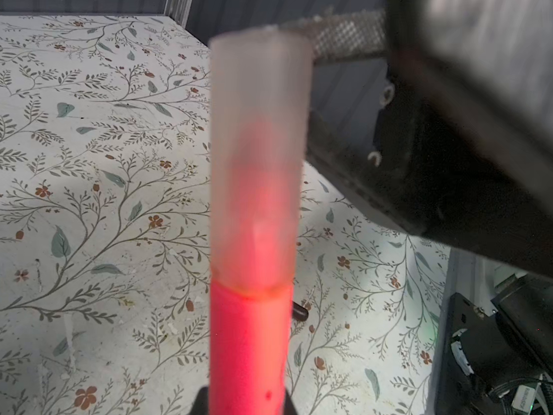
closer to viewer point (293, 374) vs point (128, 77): point (293, 374)
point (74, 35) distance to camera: 19.2 inches
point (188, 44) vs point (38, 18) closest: point (38, 18)
